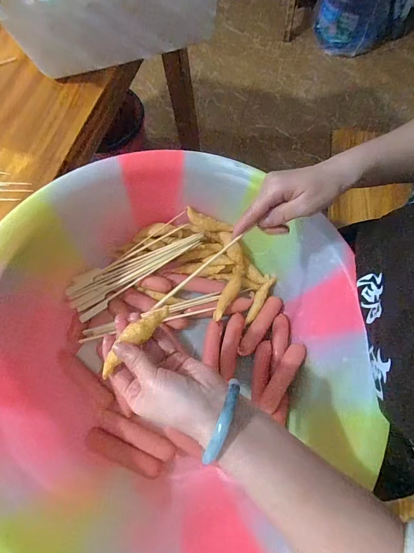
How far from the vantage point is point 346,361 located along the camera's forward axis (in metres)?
0.395

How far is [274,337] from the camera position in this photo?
487mm

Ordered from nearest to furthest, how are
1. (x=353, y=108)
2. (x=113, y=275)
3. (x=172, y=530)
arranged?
(x=172, y=530) → (x=113, y=275) → (x=353, y=108)

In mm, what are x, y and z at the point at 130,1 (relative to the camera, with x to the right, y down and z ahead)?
(-86, -313, 332)

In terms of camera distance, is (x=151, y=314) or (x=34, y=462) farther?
(x=34, y=462)

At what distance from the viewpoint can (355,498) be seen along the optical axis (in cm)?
27.6

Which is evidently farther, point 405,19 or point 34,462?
point 405,19

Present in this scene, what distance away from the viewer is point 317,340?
44.5 cm

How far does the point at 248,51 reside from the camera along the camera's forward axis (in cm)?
121.8

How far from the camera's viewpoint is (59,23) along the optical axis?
334 mm

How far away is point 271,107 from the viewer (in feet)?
3.853

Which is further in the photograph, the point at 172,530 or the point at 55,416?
the point at 55,416

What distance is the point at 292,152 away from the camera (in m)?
1.179

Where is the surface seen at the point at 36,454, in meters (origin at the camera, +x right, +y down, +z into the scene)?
(-0.181, 0.185, 0.379)

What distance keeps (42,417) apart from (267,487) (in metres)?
0.271

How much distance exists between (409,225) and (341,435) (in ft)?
0.784

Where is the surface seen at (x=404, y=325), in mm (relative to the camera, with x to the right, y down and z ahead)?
(165, 38, 270)

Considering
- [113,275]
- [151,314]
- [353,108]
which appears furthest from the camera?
[353,108]

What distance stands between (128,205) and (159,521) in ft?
1.194

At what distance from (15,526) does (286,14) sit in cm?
173.5

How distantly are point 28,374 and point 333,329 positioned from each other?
14.83 inches

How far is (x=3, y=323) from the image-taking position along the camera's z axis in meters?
0.380

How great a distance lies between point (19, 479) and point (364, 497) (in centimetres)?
31.8
